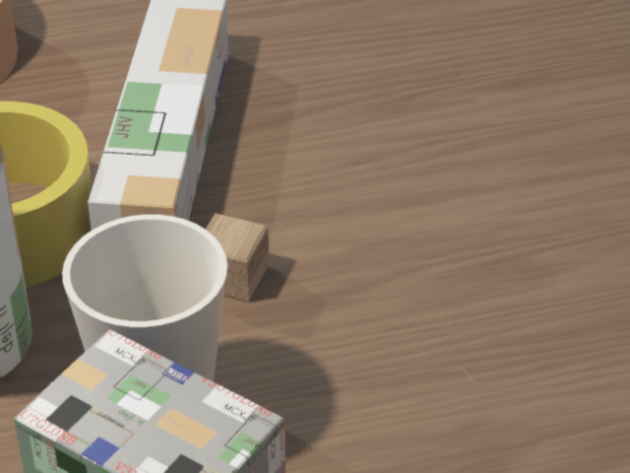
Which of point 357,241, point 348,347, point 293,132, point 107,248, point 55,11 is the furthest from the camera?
point 55,11

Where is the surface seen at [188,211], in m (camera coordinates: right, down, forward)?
(-0.066, -0.013, 0.861)

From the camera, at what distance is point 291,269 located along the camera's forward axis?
837 mm

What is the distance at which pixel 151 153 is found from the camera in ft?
2.77

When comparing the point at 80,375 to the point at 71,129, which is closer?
the point at 80,375

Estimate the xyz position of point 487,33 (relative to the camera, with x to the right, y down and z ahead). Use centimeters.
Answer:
(10.5, -12.3, 99.3)

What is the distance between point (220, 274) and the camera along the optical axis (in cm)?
70.8

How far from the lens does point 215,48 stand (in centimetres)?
91.8

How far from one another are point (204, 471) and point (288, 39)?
42.3cm

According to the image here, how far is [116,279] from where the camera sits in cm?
74.7

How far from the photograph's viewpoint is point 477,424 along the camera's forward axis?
2.490ft

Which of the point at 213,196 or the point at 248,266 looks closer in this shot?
the point at 248,266

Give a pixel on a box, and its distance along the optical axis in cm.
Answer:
[163, 113], 86.8 cm

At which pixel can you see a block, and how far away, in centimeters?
(241, 253), 80.3 centimeters

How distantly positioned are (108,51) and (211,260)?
289 mm

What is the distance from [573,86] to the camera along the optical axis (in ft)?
3.13

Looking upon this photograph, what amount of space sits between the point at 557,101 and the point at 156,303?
29.9 centimetres

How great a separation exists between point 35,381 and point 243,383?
9.9cm

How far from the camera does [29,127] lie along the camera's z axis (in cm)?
86.0
